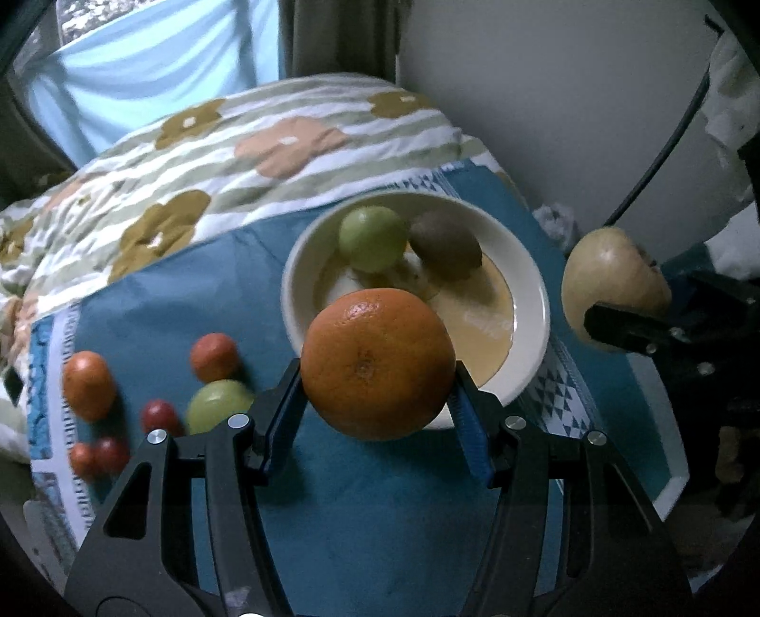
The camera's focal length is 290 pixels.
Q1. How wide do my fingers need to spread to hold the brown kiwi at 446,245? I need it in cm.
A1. 6.3

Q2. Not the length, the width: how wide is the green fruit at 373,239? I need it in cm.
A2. 5.3

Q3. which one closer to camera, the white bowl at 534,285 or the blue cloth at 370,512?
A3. blue cloth

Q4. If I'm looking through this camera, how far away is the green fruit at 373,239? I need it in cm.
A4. 20.9

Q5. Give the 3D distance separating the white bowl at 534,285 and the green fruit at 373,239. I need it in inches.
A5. 5.3

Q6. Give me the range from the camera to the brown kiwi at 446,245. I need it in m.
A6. 0.221

